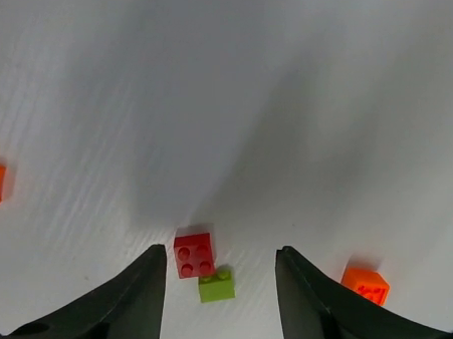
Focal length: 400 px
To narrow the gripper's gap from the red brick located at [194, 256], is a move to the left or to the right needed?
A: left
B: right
A
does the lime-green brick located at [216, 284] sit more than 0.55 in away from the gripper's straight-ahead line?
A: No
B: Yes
B
